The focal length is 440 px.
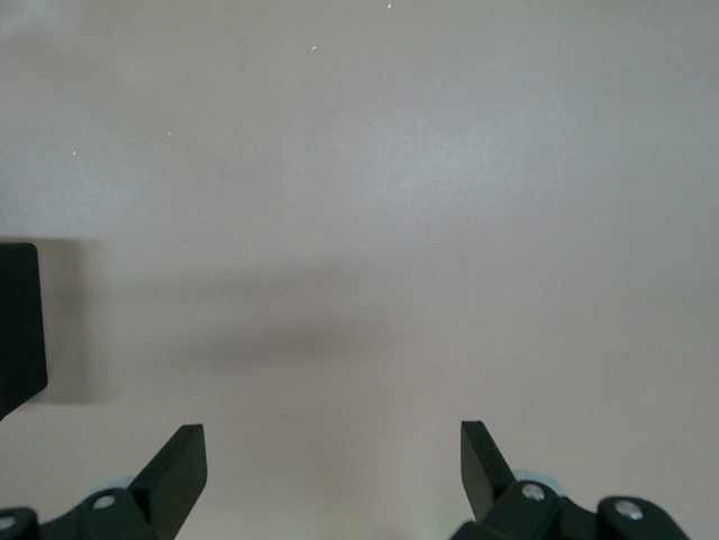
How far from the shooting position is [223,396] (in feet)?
2.15

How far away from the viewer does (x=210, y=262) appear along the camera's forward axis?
2.055 feet

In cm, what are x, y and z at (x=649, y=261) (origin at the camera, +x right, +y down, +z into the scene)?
(40.8, -1.4, 61.2)

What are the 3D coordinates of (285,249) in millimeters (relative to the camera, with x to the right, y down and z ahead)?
(-109, -32, 621)

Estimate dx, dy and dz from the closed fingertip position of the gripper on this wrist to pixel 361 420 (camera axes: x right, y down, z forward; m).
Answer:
(0.009, 0.165, 0.494)

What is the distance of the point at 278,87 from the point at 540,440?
0.64 m

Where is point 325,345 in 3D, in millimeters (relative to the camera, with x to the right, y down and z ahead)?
(-55, 109, 641)

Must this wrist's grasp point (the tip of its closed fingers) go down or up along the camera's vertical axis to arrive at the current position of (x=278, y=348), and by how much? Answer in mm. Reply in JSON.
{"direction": "down", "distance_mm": 53}

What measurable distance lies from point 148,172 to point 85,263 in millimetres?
166

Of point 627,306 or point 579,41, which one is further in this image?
point 627,306

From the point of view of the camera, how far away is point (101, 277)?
0.63 meters

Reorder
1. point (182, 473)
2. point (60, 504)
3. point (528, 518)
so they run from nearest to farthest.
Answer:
point (528, 518)
point (182, 473)
point (60, 504)

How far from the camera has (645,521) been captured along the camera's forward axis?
91 mm

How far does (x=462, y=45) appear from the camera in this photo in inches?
22.63

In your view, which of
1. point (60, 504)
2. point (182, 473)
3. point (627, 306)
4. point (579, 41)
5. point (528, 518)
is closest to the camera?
point (528, 518)

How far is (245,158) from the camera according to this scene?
0.60 m

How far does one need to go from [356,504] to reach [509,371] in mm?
317

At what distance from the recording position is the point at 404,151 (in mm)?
597

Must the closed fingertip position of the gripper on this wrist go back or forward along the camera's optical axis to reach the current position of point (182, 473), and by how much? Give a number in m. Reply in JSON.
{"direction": "back", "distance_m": 0.032}

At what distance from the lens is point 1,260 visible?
0.56 m

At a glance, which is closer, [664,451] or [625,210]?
[625,210]

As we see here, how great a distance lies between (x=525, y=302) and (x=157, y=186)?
54.9cm

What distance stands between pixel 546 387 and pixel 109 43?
0.78 meters

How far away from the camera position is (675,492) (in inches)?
26.15

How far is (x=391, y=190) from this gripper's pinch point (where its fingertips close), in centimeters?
47.7

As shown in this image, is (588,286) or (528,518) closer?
(528,518)

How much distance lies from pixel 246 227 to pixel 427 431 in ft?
1.33
